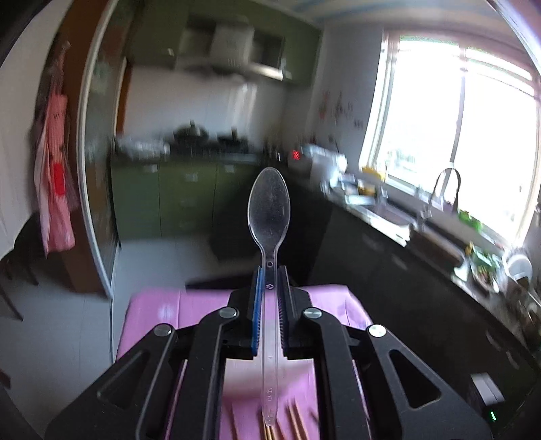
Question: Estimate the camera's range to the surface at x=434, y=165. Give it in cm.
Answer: 108.3 cm

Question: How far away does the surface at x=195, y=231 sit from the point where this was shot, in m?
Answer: 1.803 m

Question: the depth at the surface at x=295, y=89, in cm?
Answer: 197.9 cm

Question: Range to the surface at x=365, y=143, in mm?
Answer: 1470 mm

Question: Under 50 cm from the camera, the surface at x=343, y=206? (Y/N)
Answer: N

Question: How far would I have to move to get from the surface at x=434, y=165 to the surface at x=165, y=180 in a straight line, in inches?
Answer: 79.2 in

